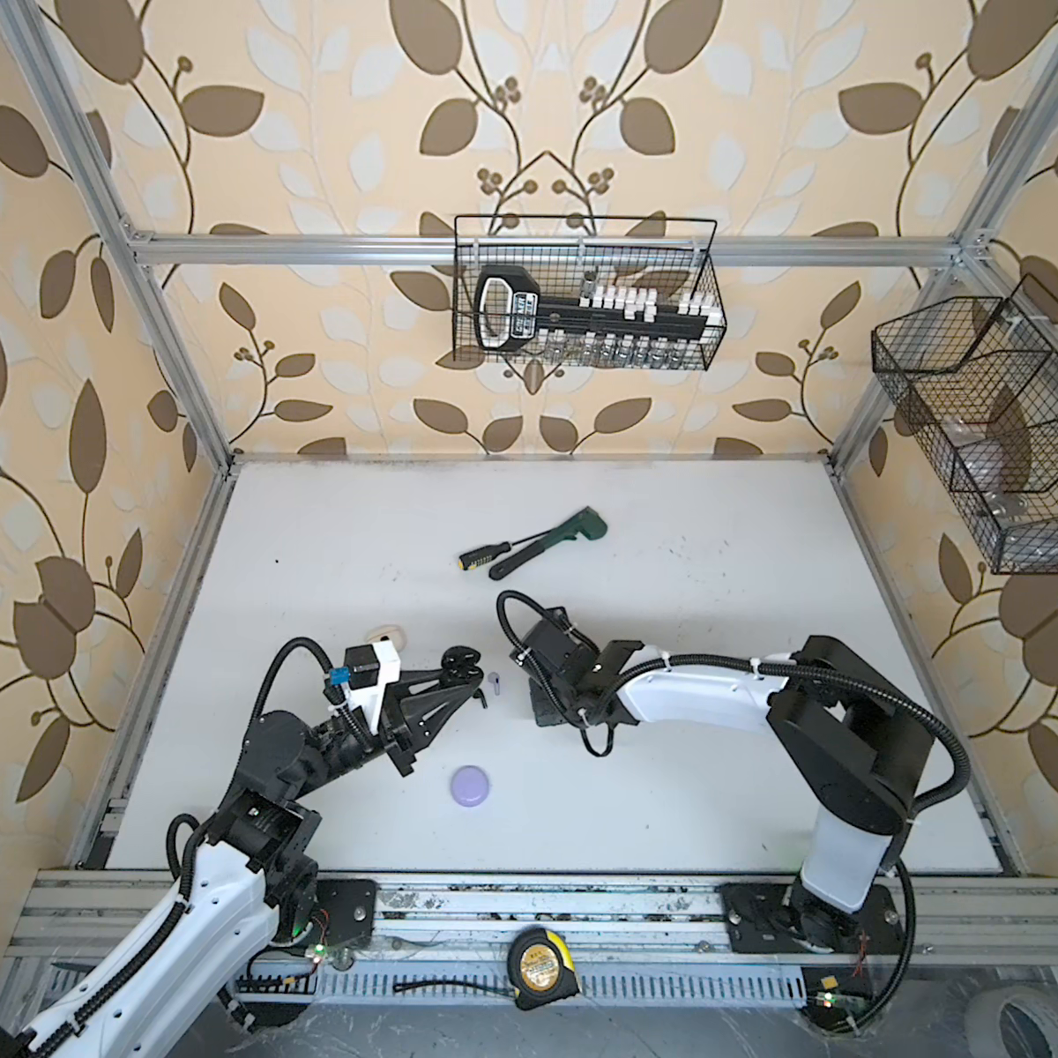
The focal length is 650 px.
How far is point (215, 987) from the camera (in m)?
0.585
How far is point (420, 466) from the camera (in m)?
1.218
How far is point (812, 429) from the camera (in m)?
1.214
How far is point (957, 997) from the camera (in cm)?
70.3
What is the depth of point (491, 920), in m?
0.761
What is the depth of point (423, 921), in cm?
76.1
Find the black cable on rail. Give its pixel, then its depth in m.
(398, 985), 0.710 m
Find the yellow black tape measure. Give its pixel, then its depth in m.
(540, 961), 0.695 m
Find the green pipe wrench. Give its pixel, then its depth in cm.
(588, 524), 110.9 cm
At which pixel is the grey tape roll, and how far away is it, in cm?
(1007, 1022), 69.1 cm
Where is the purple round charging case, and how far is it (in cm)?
(470, 784), 84.7 cm
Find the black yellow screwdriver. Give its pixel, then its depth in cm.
(472, 558), 105.2 cm
